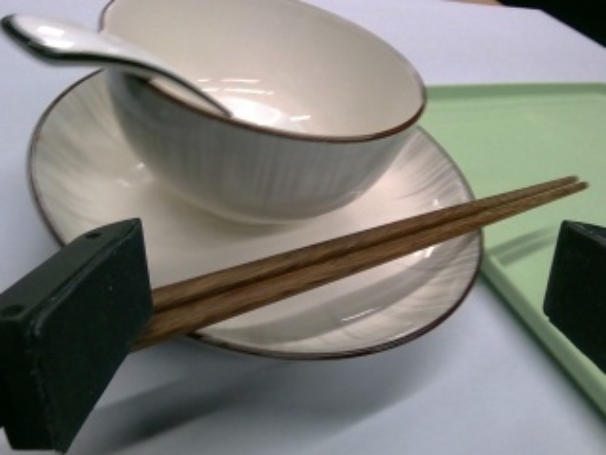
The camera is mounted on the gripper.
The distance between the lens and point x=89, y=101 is 17.6 cm.
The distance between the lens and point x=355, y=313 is 16.0 cm.
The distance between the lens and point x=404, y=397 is 15.4 cm.
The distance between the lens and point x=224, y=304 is 11.5 cm.
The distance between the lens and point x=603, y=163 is 32.4 cm.
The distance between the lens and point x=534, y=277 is 21.3 cm.
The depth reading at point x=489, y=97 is 34.6 cm.
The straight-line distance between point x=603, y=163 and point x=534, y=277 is 17.9 cm.
